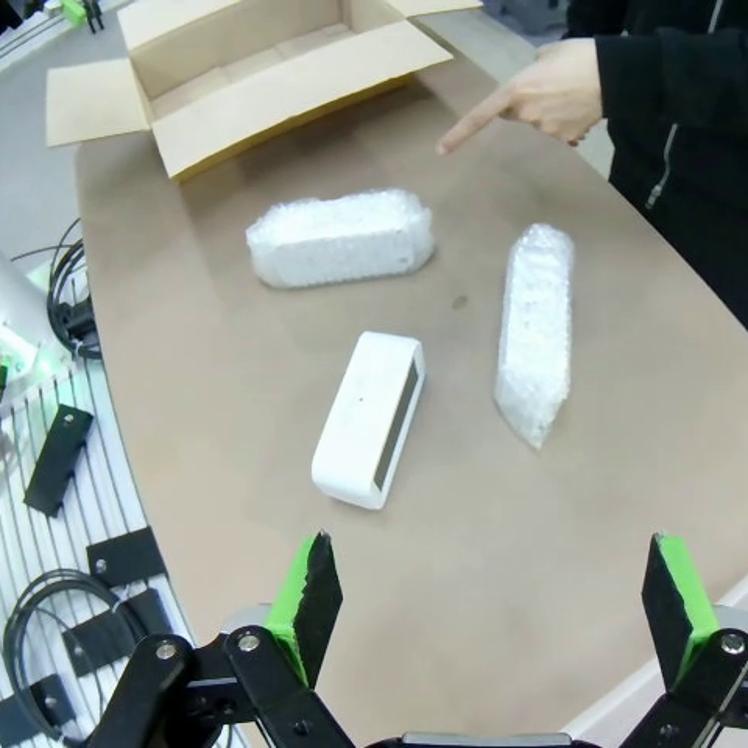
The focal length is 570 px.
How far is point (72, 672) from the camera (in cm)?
50.1
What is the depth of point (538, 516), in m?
0.460
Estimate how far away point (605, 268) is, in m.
0.570
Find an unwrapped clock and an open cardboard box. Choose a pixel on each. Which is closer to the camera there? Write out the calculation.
Unwrapped clock: pixel (371, 415), depth ≈ 42.1 cm
Open cardboard box: pixel (254, 61), depth ≈ 75.5 cm
Depths: 42.1 < 75.5
Closer: unwrapped clock
